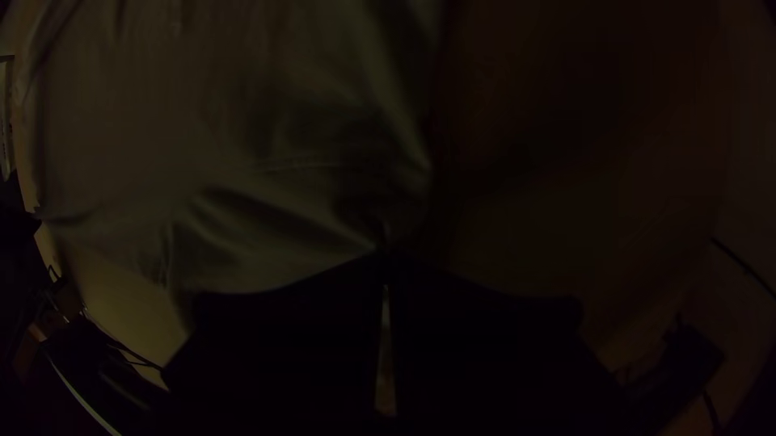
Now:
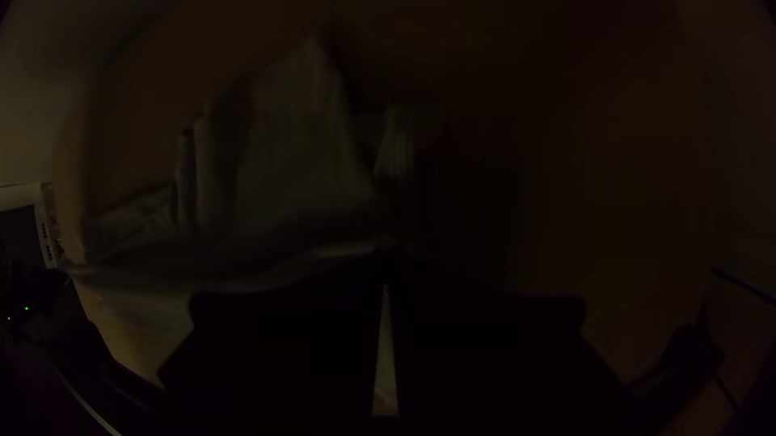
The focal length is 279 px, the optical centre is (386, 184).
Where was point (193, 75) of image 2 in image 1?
out of view
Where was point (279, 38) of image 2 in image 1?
out of view
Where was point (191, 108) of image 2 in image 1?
out of view
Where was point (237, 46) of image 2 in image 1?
out of view
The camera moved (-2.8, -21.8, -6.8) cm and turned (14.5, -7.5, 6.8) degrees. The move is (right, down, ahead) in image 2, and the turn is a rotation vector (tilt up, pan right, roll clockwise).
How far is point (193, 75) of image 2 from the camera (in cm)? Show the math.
Same point in image 1: out of view, so can't triangulate
Estimated depth ≈ 19.0 cm
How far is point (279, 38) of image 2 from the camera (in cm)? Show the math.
Same point in image 1: out of view, so can't triangulate
Estimated depth ≈ 17.5 cm
